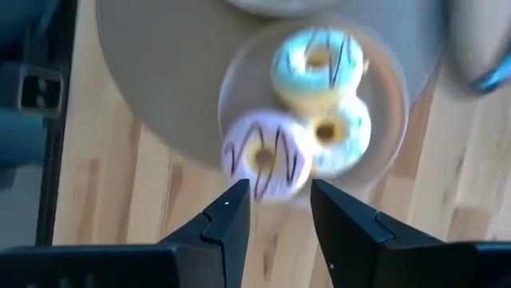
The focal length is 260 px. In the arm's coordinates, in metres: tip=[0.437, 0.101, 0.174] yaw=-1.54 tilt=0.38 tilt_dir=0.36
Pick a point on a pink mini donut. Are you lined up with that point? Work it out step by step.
Pink mini donut: at (268, 143)
Spot straight below the gripper: (288, 167)
Error right in the image ≈ -0.017 m
Error up in the image ≈ 0.021 m
Image right, in the arm's axes = (cos(yaw), sin(yaw)) = (cos(-1.54), sin(-1.54)) = (0.031, -1.000)
Image up, in the arm's axes = (-sin(yaw), cos(yaw)) = (1.000, 0.031)
Move = error right * image right + error up * image up = -0.017 * (0.031, -1.000) + 0.021 * (1.000, 0.031) = (0.020, 0.018) m
New position = tip + move = (0.437, 0.101) + (0.020, 0.018) = (0.457, 0.119) m
Length of the move = sqrt(0.020^2 + 0.018^2) = 0.027 m
Lined up (within 0.02 m)? 0.027 >= 0.02, so no
